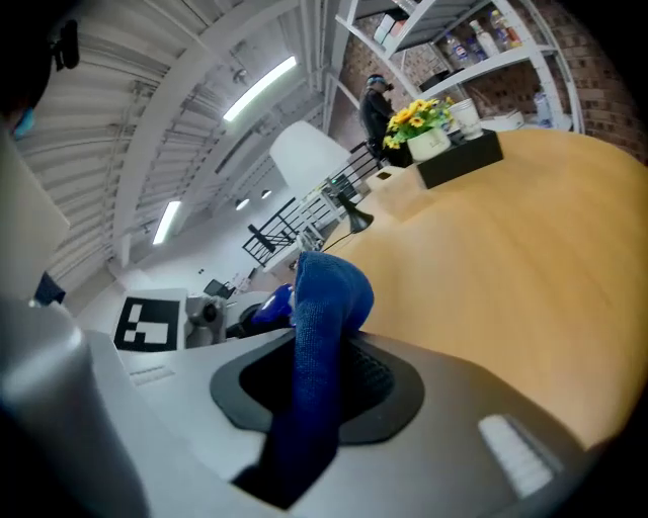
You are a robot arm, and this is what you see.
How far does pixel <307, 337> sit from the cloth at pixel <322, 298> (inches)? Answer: 1.0
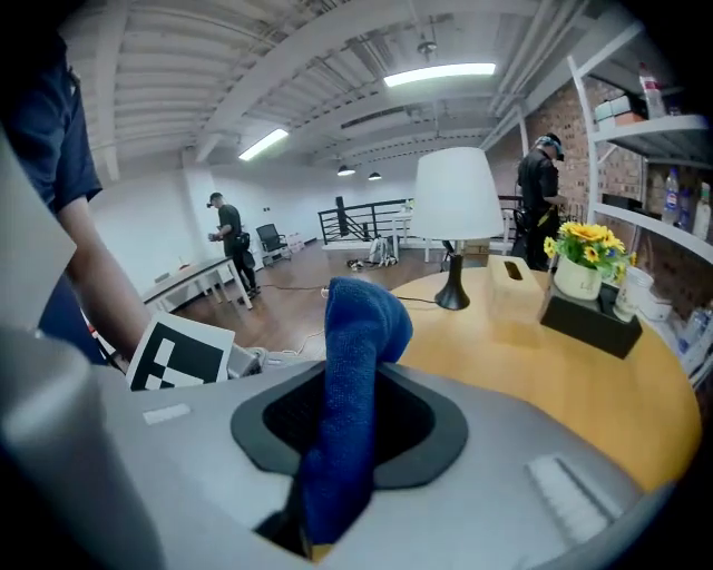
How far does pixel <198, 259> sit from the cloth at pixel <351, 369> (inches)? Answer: 159.7
